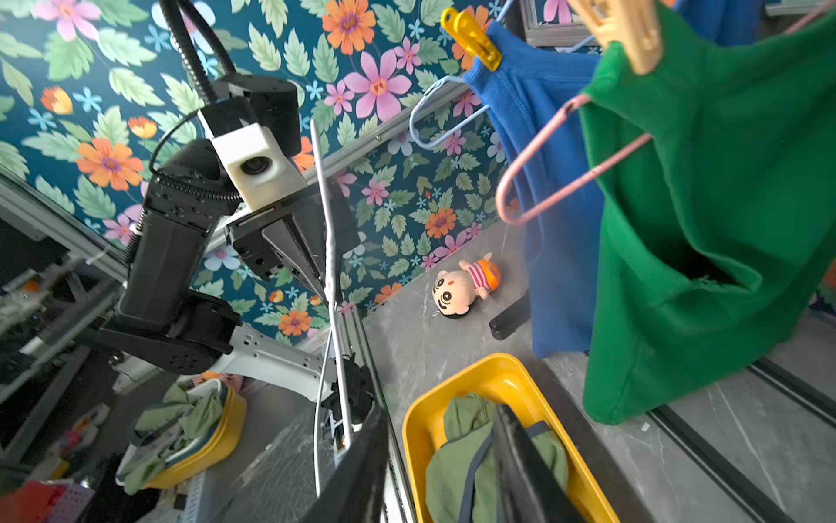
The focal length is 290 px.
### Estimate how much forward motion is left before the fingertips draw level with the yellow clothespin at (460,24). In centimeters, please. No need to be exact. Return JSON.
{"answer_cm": 19}

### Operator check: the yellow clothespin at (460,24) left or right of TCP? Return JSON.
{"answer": "right"}

